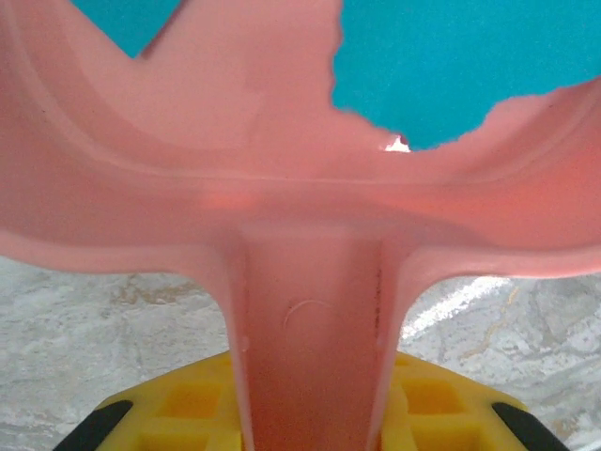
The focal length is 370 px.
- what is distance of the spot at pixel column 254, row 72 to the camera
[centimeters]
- 8.0 cm
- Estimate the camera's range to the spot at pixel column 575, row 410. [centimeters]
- 18.3 cm
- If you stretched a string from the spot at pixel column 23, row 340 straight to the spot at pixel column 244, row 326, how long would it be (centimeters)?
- 26.8 cm
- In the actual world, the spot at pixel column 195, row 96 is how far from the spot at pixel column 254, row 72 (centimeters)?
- 1.4 cm
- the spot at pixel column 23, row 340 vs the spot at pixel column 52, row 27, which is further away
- The spot at pixel column 23, row 340
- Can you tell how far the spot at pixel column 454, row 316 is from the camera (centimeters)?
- 18.5 cm
